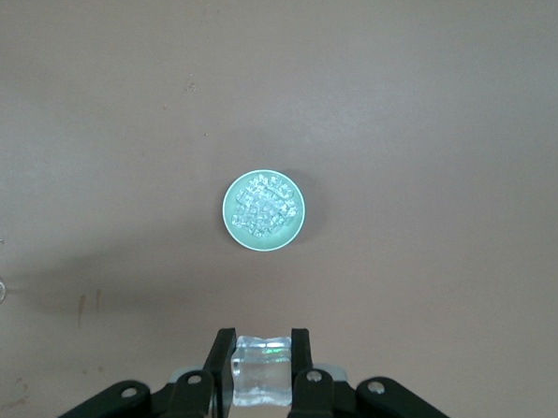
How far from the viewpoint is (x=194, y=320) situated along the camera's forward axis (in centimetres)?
67.1

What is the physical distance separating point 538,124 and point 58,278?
2.939 ft

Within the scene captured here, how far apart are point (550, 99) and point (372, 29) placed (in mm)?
328

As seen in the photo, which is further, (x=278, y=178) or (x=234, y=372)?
(x=278, y=178)

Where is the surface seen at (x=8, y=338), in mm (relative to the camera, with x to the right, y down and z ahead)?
(-508, 243, 681)

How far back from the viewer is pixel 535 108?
0.609m

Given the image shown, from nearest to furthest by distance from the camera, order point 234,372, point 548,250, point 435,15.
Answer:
1. point 234,372
2. point 435,15
3. point 548,250

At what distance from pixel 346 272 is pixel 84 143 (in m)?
0.513

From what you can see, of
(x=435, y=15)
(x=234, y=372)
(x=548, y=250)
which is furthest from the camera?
(x=548, y=250)

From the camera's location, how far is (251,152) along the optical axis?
2.062 ft

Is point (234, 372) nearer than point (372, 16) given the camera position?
Yes

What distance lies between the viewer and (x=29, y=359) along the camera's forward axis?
27.05 inches

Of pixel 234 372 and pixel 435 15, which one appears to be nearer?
pixel 234 372

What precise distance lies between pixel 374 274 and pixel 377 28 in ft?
1.384

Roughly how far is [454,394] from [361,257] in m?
0.336

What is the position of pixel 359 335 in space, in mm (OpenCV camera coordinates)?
(152, 237, 670)

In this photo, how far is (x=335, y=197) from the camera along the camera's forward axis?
2.086ft

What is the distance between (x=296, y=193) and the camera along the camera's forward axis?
599mm

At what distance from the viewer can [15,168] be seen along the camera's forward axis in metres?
0.638

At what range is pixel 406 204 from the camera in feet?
2.083

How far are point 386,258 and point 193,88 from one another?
0.448 m

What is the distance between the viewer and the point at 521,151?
61.9 cm

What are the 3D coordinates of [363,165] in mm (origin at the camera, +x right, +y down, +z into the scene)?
(147, -76, 627)
